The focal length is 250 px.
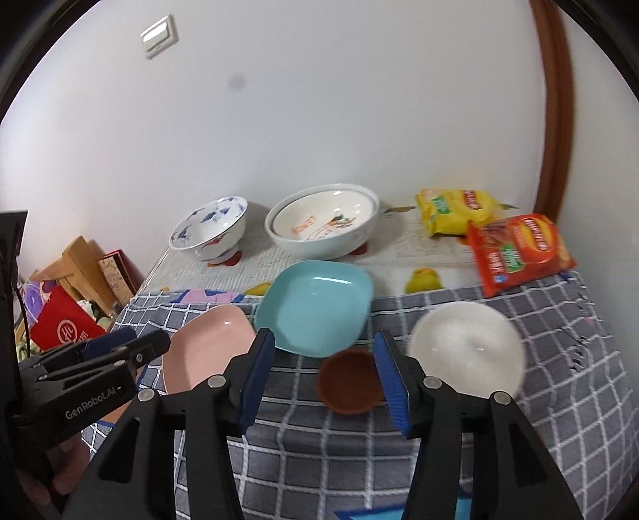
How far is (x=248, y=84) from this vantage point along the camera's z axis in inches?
13.96

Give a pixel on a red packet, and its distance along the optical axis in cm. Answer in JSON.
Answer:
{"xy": [519, 250], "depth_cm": 27.1}

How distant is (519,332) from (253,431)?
0.336 metres

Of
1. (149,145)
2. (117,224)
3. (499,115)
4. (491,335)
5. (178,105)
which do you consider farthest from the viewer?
(117,224)

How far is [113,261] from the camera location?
0.624m

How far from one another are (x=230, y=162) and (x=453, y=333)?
51.5 cm

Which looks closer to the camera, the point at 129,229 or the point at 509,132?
the point at 509,132

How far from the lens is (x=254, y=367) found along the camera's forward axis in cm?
8.5

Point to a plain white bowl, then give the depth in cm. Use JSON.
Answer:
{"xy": [467, 348], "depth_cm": 22.5}

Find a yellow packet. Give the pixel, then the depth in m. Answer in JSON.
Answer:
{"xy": [455, 210], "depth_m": 0.373}

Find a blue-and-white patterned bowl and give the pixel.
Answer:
[210,230]

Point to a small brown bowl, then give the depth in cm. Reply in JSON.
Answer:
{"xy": [350, 380], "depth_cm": 24.1}

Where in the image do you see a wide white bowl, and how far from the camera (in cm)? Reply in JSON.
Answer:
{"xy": [324, 226], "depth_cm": 46.8}

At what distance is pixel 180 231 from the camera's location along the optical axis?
0.469 meters

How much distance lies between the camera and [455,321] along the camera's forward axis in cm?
23.2

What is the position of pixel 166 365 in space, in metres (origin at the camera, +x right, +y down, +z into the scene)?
(-0.218, 0.128, 0.272)

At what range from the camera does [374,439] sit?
0.617ft

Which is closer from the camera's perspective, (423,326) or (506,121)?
(423,326)

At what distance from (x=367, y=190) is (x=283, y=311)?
0.263m

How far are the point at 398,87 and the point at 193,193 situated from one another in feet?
1.669

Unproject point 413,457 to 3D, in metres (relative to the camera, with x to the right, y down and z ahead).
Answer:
(0.084, 0.174, 0.173)

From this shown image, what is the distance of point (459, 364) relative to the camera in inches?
8.81

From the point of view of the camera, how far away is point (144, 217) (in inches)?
22.28
